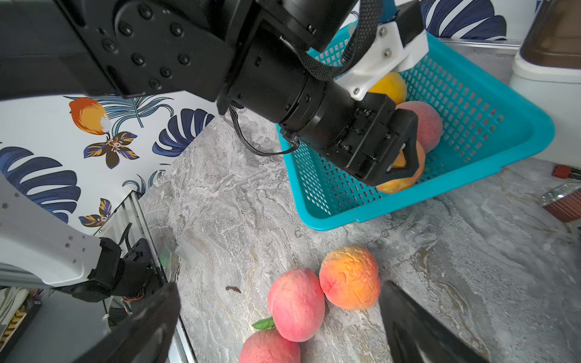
1. How far should the hand move laterally to line up with the orange-pink peach at (348, 279), in inches? No need to be exact.
3 right
2. Going 6 in along the direction the fingers point: short of the orange-pink peach at (348, 279) still?
no
